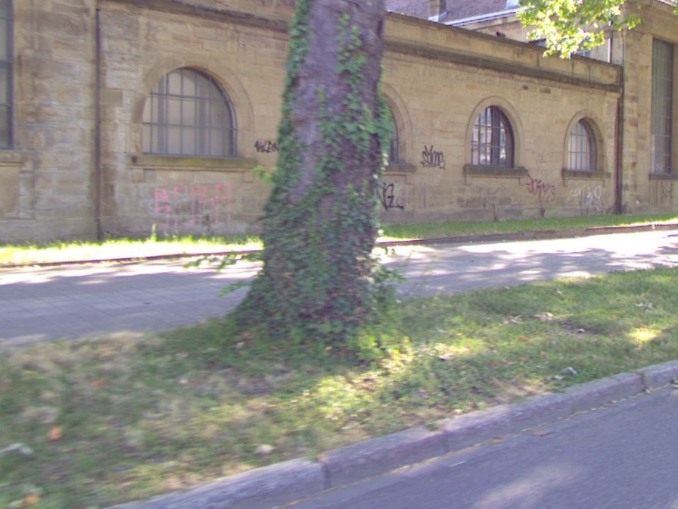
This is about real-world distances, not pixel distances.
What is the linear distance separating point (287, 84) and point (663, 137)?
2748 cm

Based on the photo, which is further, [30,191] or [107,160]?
[107,160]

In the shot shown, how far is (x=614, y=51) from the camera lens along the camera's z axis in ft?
88.8

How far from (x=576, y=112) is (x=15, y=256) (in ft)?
64.7

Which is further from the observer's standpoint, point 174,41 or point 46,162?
point 174,41

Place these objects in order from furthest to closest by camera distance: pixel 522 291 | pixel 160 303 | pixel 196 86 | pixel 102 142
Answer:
pixel 196 86
pixel 102 142
pixel 522 291
pixel 160 303

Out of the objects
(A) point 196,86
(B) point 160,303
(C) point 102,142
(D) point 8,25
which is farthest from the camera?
(A) point 196,86

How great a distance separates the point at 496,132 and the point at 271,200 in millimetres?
20458

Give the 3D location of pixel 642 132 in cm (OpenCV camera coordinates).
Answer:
(1157, -447, 2794)

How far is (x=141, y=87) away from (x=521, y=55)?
42.2ft

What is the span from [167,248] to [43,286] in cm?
358

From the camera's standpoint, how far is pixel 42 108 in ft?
44.2

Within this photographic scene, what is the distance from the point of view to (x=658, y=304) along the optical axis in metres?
9.09

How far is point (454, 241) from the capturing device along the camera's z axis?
1573 centimetres

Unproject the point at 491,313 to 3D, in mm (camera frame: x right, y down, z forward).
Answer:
(1697, 618, 8318)

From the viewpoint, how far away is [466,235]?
1635 cm

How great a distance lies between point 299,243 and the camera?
19.2 feet

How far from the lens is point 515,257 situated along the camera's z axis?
519 inches

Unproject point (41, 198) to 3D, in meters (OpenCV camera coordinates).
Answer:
(-5.34, -0.98, 13.63)

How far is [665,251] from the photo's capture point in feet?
50.7

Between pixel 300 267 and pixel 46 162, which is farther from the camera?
pixel 46 162

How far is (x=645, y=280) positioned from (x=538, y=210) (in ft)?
43.8

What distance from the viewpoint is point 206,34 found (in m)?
15.7
